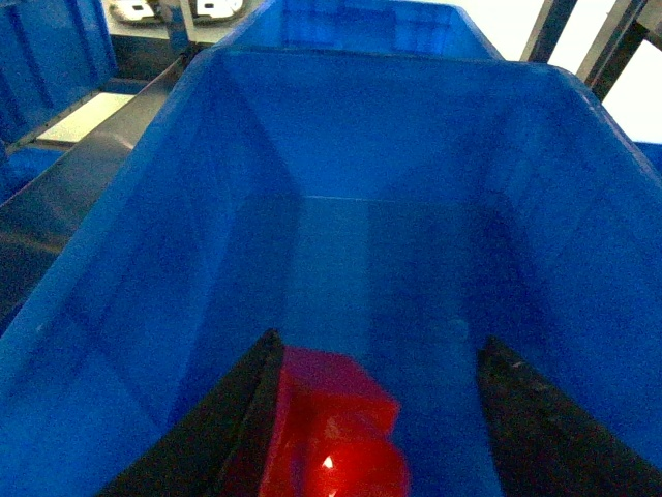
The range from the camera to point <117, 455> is 8.3 inches.
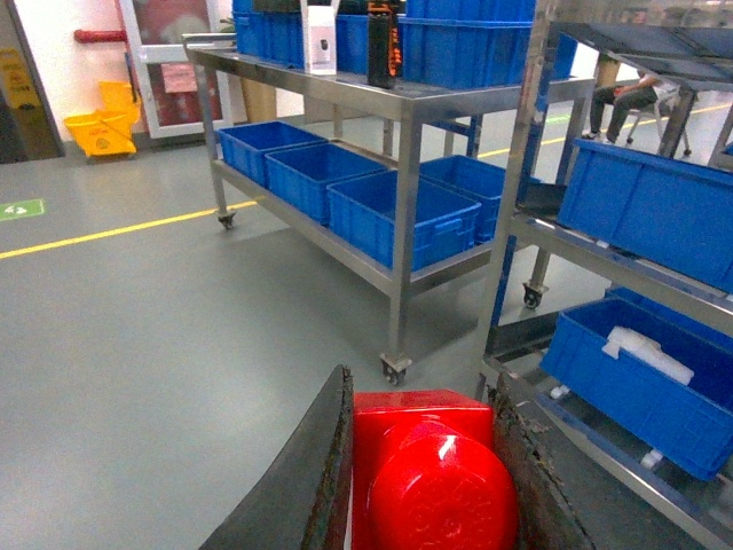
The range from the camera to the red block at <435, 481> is 2.9 inches.
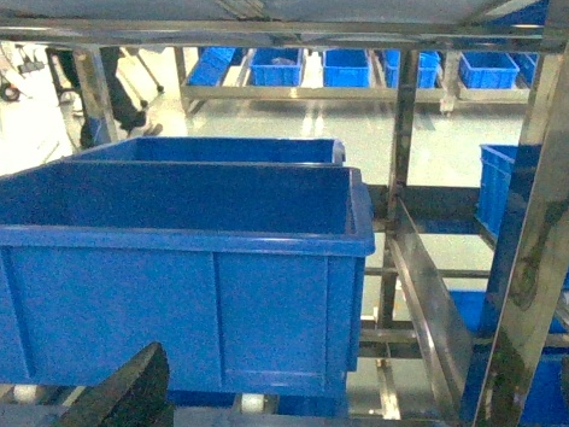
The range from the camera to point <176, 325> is 18.0 inches.
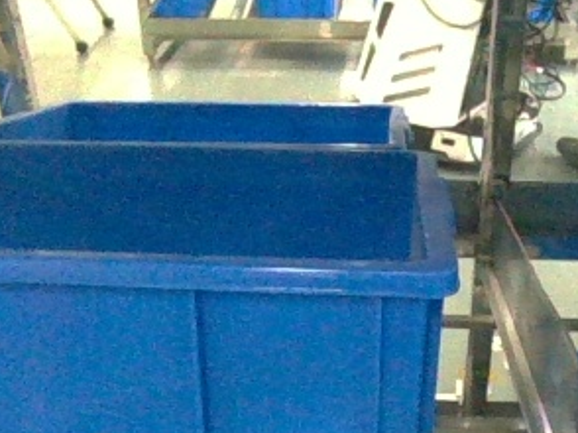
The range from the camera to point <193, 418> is 17.8 inches.
